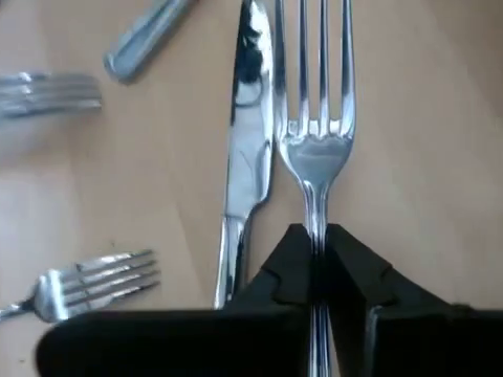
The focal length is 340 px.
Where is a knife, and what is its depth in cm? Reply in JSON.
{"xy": [252, 115], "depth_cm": 15.6}
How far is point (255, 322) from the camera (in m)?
0.04
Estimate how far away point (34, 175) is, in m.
0.17
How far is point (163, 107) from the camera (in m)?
0.17
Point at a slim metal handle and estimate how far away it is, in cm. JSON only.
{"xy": [129, 57], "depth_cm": 17.4}
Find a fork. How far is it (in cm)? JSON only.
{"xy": [74, 289], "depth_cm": 14.7}
